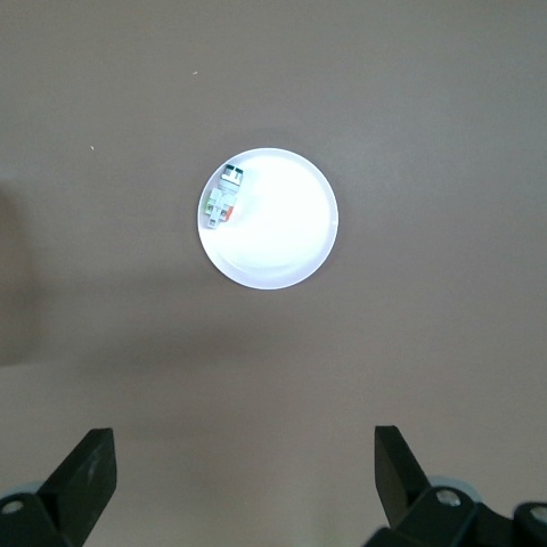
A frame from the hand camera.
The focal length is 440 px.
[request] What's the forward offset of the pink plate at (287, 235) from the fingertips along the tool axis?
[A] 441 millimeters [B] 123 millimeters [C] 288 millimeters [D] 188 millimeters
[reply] A
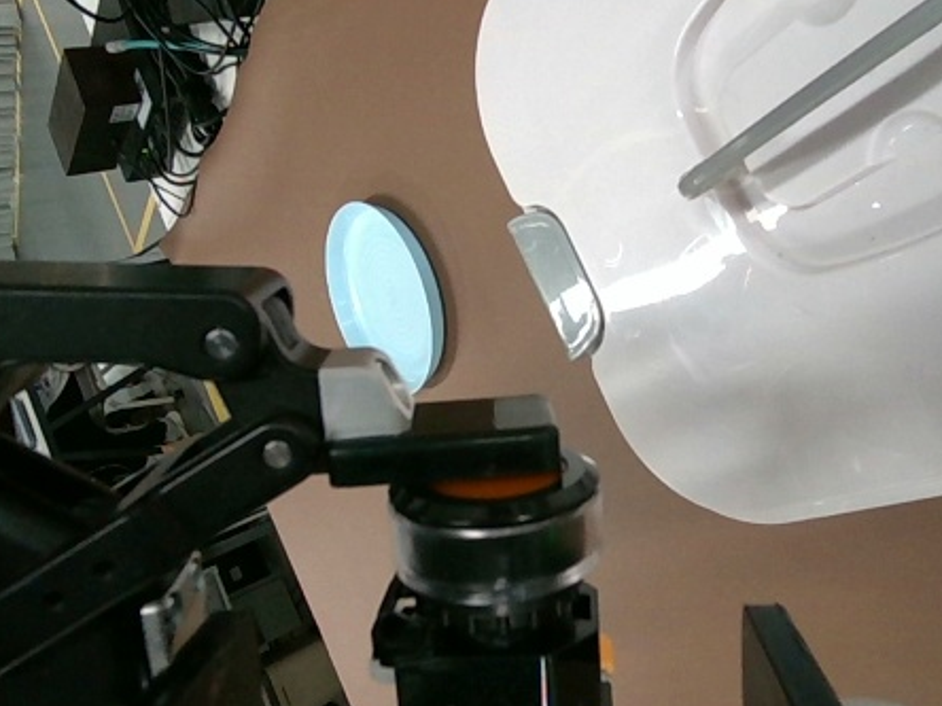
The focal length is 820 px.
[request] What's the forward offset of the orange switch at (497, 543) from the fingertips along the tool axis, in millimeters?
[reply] 18 millimeters
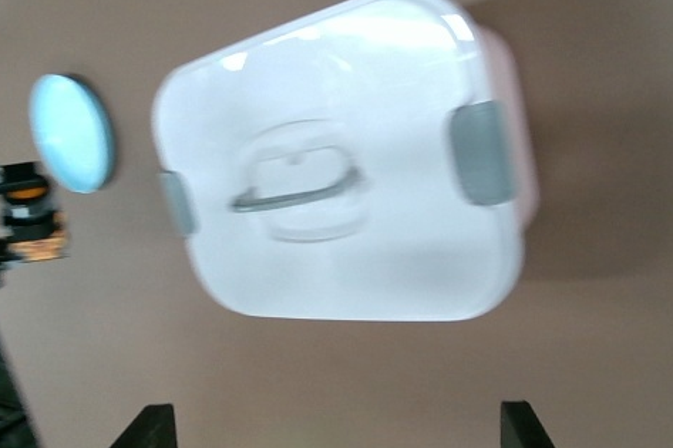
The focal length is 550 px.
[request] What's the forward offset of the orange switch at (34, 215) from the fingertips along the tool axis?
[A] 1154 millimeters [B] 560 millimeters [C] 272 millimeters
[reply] C
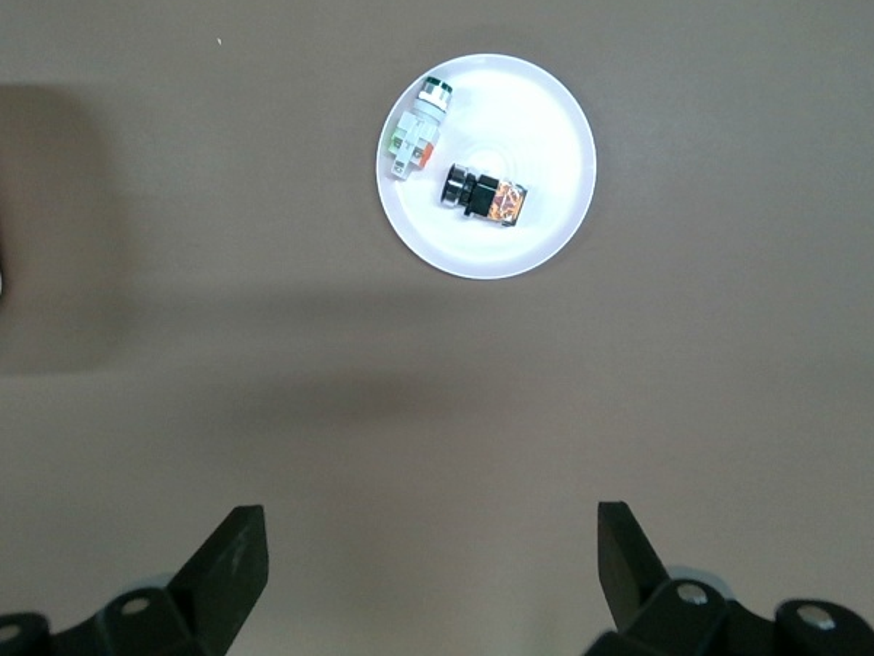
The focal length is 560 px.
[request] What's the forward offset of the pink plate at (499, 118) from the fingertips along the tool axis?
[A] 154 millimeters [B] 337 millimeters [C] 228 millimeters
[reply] B
